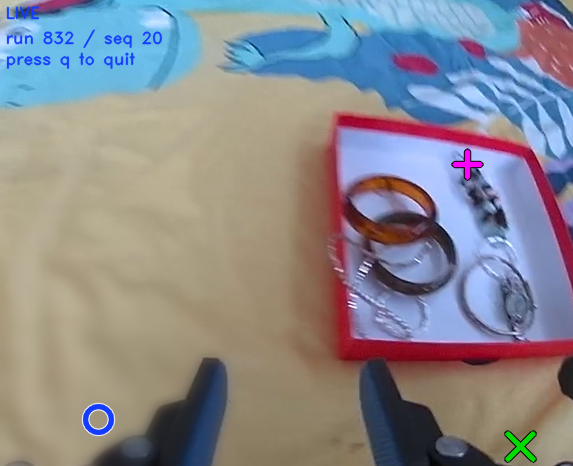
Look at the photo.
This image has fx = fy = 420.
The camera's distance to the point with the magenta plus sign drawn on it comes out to thirty-seven centimetres.
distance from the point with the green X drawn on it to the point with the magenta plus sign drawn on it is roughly twenty-six centimetres
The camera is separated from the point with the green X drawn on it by twenty-two centimetres.
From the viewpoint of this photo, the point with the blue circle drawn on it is twenty-one centimetres away.
